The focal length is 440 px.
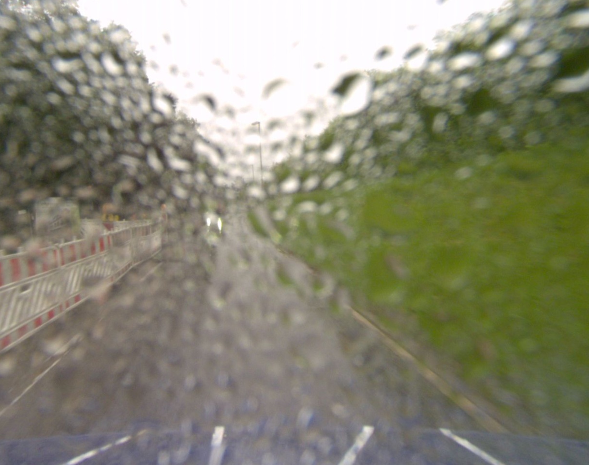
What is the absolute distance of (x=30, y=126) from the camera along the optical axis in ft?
46.7

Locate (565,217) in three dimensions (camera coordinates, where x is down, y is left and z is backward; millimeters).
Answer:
(-181, -2866, -5395)

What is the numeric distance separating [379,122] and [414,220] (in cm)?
898

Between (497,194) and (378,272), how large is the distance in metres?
2.12

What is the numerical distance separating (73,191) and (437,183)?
1906 centimetres

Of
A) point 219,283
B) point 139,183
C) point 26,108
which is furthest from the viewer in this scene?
point 139,183

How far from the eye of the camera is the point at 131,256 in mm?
9749

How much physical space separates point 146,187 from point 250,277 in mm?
22457

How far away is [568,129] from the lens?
8476mm

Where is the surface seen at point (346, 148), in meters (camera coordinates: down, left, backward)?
(-4.05, -2.28, -21.56)

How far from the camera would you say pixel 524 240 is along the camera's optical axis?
566 cm

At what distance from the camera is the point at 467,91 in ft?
36.2

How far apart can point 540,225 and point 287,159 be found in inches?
1526

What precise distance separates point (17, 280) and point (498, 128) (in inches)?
391

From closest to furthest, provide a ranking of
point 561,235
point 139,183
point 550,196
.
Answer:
1. point 561,235
2. point 550,196
3. point 139,183

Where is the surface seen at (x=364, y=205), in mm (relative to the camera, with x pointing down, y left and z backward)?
(-755, -1789, -12564)

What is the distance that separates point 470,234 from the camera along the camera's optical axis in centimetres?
681

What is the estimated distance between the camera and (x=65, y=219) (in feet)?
49.5

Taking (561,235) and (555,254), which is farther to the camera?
(561,235)

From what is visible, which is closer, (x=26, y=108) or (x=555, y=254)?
(x=555, y=254)

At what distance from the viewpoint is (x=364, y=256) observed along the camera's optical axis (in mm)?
8740

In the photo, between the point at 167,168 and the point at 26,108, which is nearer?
the point at 26,108

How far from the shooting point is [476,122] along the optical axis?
10.8 meters
